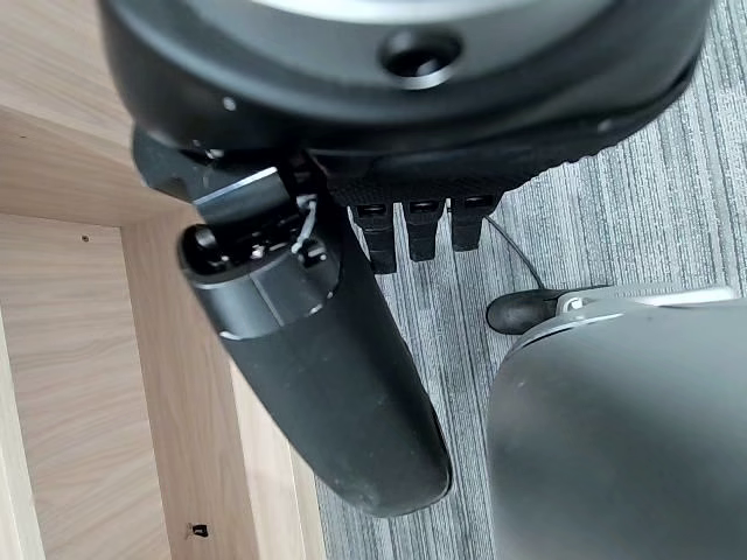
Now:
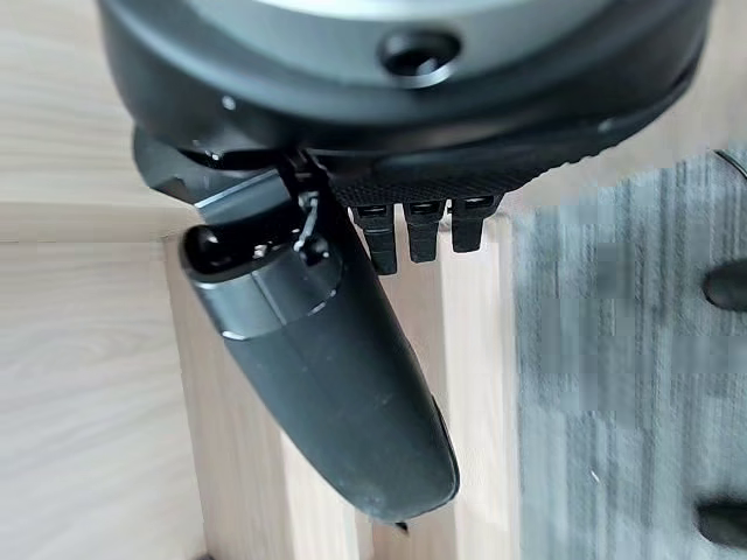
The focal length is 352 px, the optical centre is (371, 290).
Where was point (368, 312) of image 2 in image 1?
on the gripper
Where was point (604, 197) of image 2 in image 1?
hidden
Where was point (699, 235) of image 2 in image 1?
hidden
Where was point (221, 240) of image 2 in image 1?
on the gripper
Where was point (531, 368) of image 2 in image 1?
hidden
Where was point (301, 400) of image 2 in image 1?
on the gripper
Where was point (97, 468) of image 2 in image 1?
out of view
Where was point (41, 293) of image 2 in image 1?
out of view
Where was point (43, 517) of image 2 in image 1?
out of view
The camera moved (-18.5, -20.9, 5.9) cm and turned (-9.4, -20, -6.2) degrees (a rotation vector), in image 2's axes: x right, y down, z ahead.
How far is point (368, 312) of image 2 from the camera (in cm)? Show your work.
In image 1: it moves with the camera, so can't triangulate
Depth by eye ≈ 6.7 cm
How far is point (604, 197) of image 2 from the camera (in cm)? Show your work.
In image 1: hidden, so can't triangulate
Depth by eye ≈ 56.8 cm
